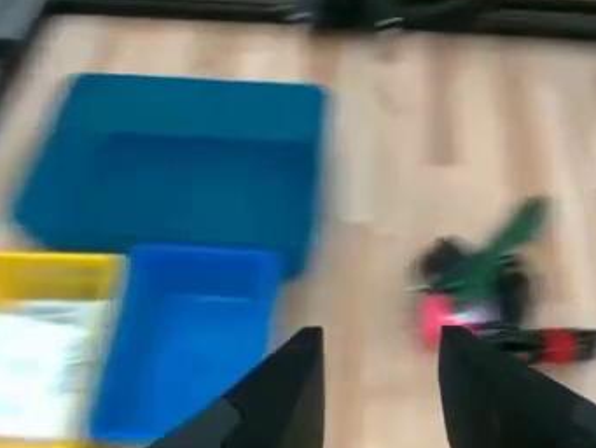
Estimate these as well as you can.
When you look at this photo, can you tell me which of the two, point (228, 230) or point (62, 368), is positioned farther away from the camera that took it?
point (228, 230)

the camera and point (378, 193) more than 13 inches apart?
yep

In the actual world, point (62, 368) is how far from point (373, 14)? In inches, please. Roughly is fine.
21 inches

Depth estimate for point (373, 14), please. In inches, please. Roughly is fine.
27 inches

